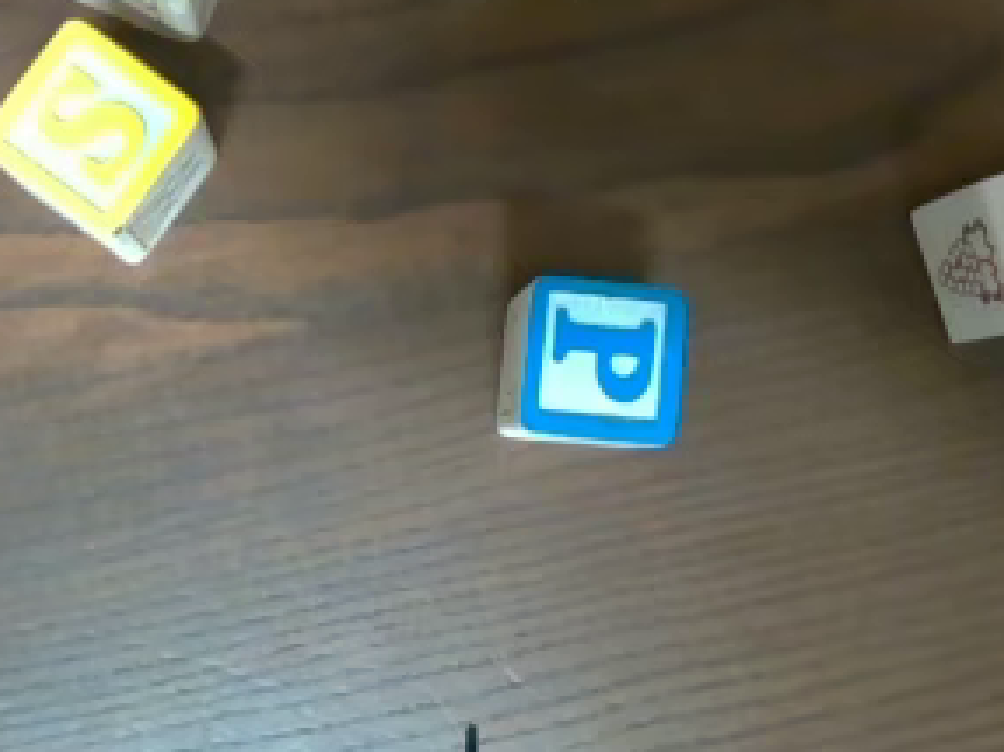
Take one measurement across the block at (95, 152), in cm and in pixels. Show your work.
Real span ≈ 3.0 cm
Opposite edges: (55, 207), (153, 75)
Span in pixels = √((153 - 55)² + (207 - 75)²) = 164 px
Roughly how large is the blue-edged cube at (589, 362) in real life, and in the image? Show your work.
Real span ≈ 3.3 cm
Opposite edges: (506, 355), (684, 370)
Span in pixels = √((684 - 506)² + (370 - 355)²) = 179 px
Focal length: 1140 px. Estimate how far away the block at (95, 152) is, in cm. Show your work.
Depth = focal length · real span / span in pixels = 1140 · 3.0 / 164 = 20.9 cm
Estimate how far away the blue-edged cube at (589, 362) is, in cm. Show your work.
Depth = focal length · real span / span in pixels = 1140 · 3.3 / 179 = 21.0 cm
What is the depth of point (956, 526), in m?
0.247
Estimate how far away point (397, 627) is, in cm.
23.9
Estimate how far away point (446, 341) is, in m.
0.239
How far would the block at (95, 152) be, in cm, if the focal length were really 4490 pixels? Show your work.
Depth = focal length · real span / span in pixels = 4490 · 3.0 / 164 = 82.1 cm
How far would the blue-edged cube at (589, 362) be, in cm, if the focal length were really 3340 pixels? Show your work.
Depth = focal length · real span / span in pixels = 3340 · 3.3 / 179 = 61.6 cm
